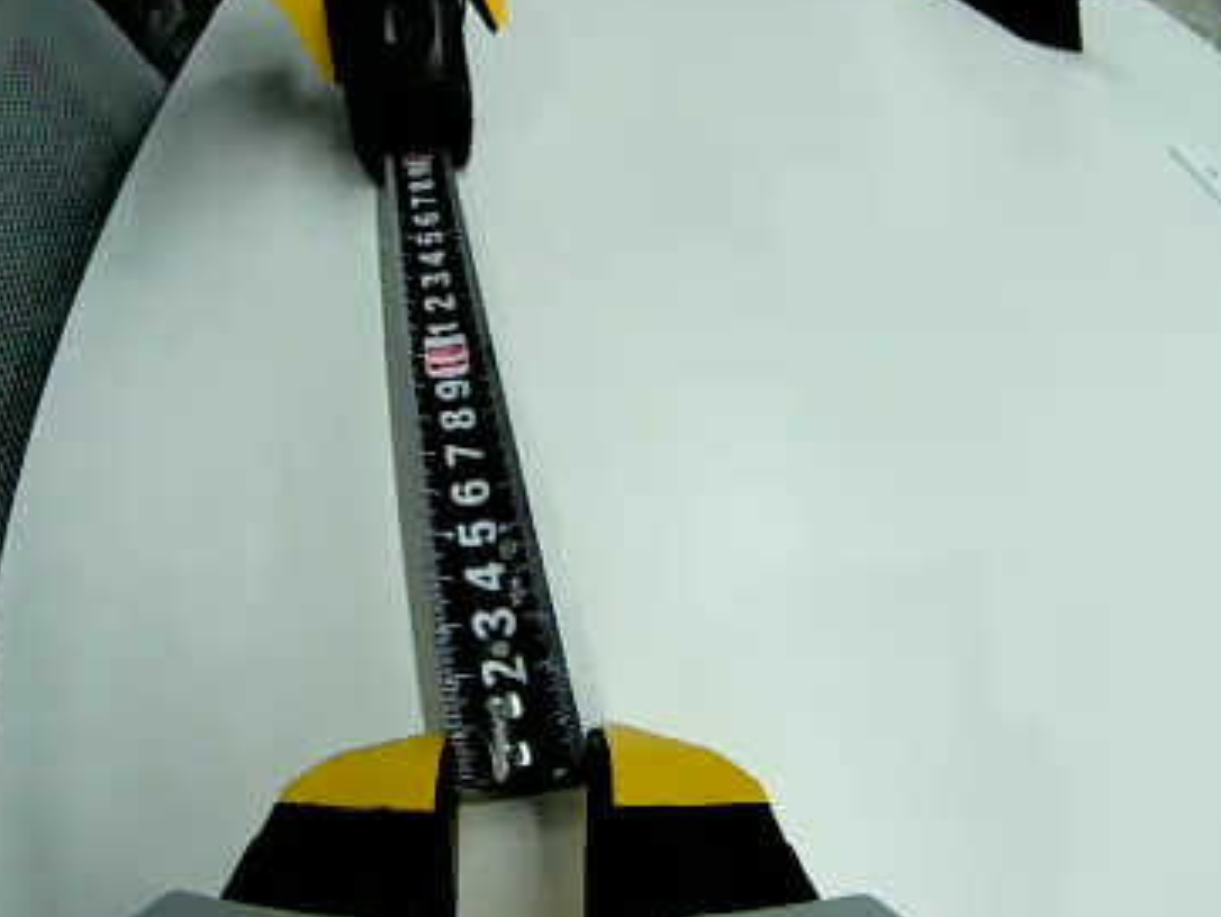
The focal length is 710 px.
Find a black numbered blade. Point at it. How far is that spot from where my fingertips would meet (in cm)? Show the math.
Where the fingertips would meet: at (546, 704), depth ≈ 12.5 cm
Black numbered blade: at (510, 719), depth ≈ 11.9 cm
Ahead = object depth - fingertip depth = 11.9 - 12.5 = -0.6 cm
Right of the fingertips ≈ -0.7 cm
Down from the fingertips ≈ 0.0 cm
Distance = √(ahead² + right² + down²) = √((-0.6)² + (-0.7)² + 0.0²) = 0.9 cm
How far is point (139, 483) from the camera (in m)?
0.172
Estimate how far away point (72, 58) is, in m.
0.290
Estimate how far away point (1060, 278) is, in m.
0.212
